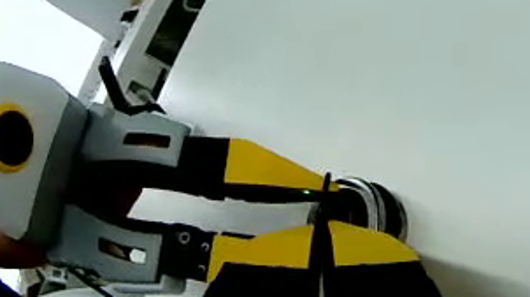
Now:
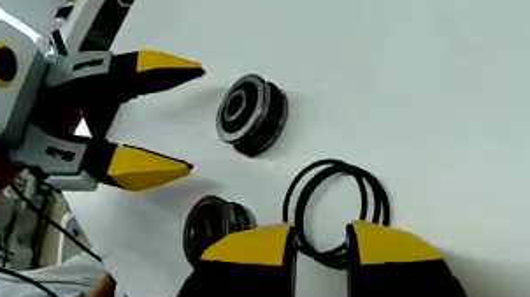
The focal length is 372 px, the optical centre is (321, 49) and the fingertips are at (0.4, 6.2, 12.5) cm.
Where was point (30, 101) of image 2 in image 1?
[60, 183]
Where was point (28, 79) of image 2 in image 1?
[52, 158]
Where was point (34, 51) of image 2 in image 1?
[62, 108]
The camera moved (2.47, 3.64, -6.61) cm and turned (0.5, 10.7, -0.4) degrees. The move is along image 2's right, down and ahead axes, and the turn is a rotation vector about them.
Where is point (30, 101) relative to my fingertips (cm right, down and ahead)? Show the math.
Same point in image 1: (60, 183)
Lens distortion: too large to triangulate
Depth ≈ 20.1 cm
Right of the camera ≈ -20.4 cm
Down from the camera ≈ 3.6 cm
Offset = (right, down, depth) - fingertips = (-20.4, 3.6, 20.1) - (0.4, 6.2, 12.5) = (-20.8, -2.6, 7.6) cm
Would the fingertips close on that exact spot? no
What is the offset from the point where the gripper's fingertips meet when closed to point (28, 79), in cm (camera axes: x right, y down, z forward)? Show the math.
Same point in image 1: (52, 158)
Lens distortion: too large to triangulate
Depth ≈ 19.6 cm
Right of the camera ≈ -20.0 cm
Down from the camera ≈ 2.1 cm
Offset = (right, down, depth) - fingertips = (-20.0, 2.1, 19.6) - (0.4, 6.2, 12.5) = (-20.4, -4.1, 7.1) cm
Would the fingertips close on that exact spot? no
